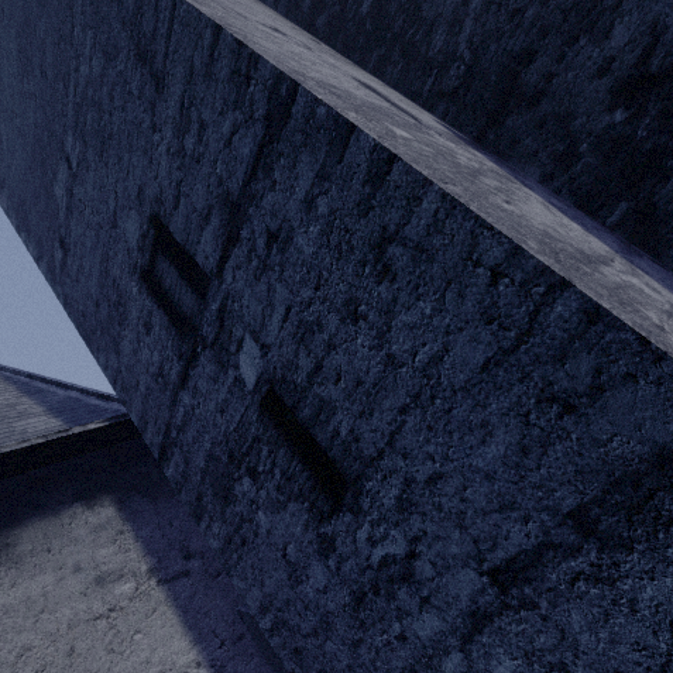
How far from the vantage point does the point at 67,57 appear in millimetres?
4096

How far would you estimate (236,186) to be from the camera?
110 inches

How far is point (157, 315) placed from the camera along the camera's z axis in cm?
374

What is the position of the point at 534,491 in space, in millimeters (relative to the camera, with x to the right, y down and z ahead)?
(812, 638, 1765)

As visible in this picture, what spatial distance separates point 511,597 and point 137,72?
3961 millimetres

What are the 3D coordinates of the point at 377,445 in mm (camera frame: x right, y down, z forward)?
(219, 573, 2313)

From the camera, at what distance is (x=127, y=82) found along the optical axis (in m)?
3.48

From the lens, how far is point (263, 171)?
262 cm

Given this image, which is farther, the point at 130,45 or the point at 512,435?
the point at 130,45

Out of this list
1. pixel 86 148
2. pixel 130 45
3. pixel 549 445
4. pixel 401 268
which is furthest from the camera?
pixel 86 148

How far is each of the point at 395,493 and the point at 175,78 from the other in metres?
2.89

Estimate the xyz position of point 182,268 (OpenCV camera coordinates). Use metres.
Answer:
(-1.10, -0.47, 3.36)

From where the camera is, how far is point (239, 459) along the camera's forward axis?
324 centimetres

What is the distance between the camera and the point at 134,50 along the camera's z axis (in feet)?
11.0

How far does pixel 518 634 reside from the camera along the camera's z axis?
1.89 metres

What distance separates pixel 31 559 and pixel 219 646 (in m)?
1.78

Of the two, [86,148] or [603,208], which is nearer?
[603,208]

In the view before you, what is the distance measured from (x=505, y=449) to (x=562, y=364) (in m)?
0.44

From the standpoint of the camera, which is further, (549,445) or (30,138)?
(30,138)

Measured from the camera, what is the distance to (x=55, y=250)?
5058 millimetres

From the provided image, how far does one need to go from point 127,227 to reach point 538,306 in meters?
3.36

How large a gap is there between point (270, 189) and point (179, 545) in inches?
143

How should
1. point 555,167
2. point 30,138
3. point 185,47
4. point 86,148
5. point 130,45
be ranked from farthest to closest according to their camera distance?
1. point 30,138
2. point 86,148
3. point 555,167
4. point 130,45
5. point 185,47
